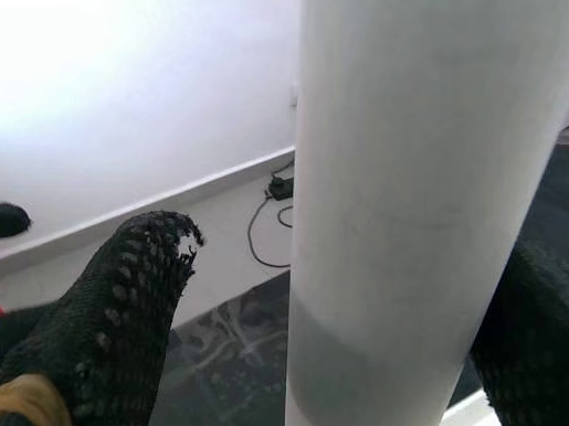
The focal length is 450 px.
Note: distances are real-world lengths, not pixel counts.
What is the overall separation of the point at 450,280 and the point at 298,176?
0.083 feet

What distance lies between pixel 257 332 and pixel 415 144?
24.8 cm

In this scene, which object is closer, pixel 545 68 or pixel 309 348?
pixel 545 68

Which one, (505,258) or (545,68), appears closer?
(545,68)

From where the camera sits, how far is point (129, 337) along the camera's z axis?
0.064 metres

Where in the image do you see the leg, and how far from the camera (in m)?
(414, 199), 0.052 m

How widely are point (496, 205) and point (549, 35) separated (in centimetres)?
2.0

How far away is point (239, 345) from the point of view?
0.271 metres

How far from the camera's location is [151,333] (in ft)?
0.232

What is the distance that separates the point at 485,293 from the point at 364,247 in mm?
22

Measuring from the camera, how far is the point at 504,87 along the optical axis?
4.3cm

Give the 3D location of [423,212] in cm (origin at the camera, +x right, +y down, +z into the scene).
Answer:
(1.6, 0.0, 5.2)

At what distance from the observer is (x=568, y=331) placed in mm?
59

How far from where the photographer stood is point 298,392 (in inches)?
3.33

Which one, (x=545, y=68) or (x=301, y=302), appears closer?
(x=545, y=68)

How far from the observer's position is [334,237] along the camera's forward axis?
6.1cm

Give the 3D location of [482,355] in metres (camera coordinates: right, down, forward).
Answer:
(0.033, 0.024, 0.075)

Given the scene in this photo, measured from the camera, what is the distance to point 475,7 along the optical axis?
0.039m
